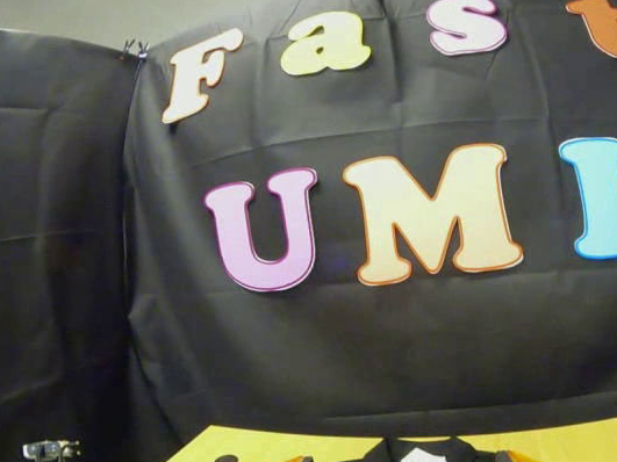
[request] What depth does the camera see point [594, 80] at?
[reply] Approximately 0.650 metres
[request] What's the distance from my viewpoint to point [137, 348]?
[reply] Approximately 0.993 metres
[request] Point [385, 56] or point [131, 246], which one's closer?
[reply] Point [385, 56]
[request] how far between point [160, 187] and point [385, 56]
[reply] Approximately 0.663 metres
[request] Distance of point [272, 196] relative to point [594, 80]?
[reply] Approximately 0.816 metres
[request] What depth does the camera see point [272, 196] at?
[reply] Approximately 0.895 metres
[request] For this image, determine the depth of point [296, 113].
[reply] Approximately 0.898 metres
